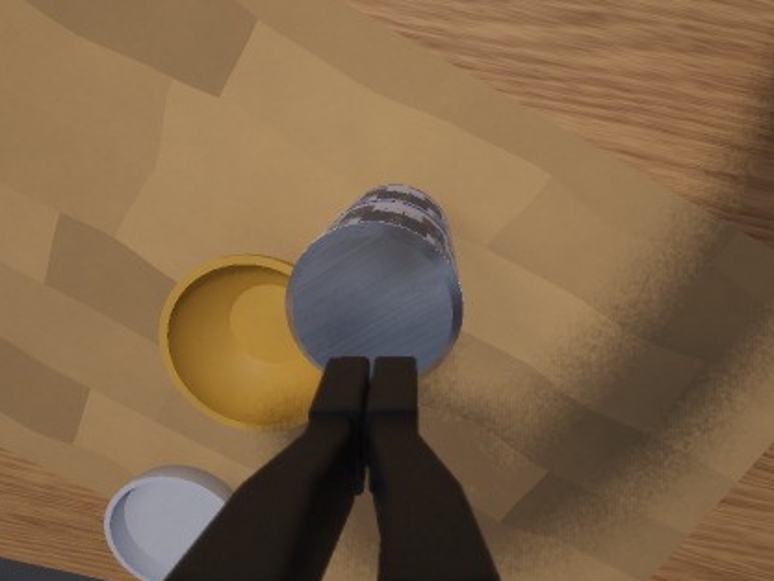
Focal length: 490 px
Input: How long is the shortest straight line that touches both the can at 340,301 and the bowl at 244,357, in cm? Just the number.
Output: 0.8
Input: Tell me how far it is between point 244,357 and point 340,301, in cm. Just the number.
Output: 16.5
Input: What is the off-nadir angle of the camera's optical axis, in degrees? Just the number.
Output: 20
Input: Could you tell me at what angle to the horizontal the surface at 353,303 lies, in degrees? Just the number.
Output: 0
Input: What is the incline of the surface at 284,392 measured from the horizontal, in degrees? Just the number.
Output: 51
